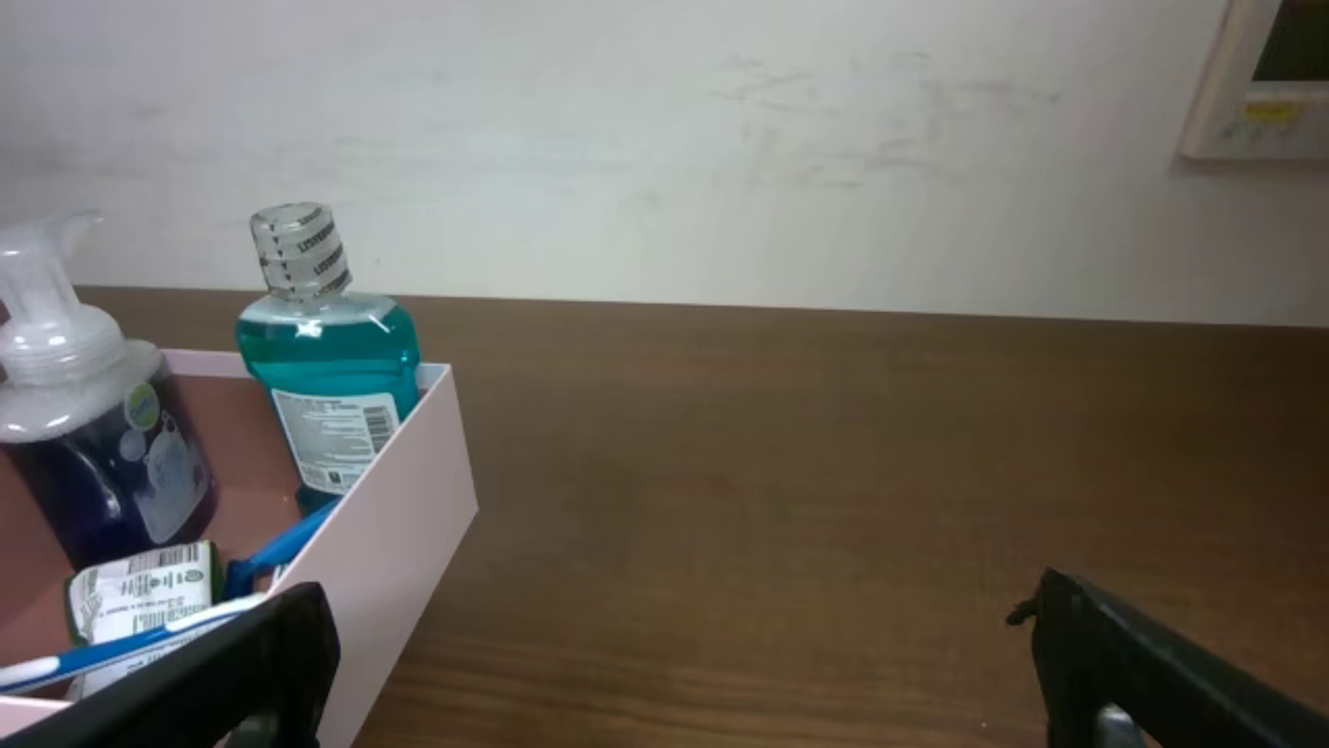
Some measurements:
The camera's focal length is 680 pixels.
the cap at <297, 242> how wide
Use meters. The cap at <297, 242> measures 0.032 m across.
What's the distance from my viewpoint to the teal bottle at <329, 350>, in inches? The teal bottle at <329, 350> appears at a camera distance of 11.1 in.
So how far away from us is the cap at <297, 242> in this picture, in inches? The camera is separated from the cap at <297, 242> by 10.5 in.
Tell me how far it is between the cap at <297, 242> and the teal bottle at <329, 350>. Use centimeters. A string stretched from the cap at <297, 242> to the teal bottle at <329, 350> would measure 4.5 cm.
